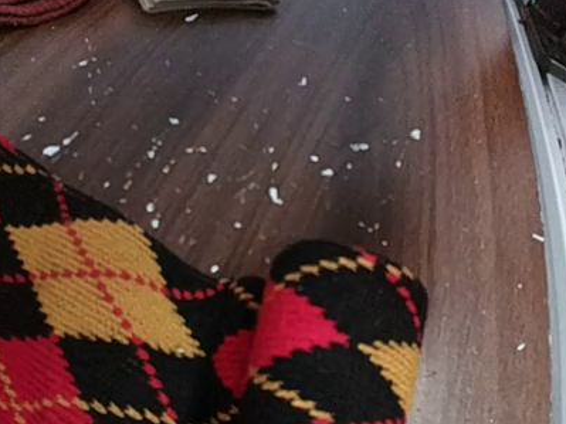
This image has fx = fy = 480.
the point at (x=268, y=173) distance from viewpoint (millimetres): 160
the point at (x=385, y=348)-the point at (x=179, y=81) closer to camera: point at (x=385, y=348)
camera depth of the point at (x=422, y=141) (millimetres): 196
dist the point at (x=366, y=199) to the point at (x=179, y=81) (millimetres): 85
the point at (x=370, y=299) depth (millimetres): 93
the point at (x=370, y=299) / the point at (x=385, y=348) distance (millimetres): 10
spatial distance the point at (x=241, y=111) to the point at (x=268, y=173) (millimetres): 32
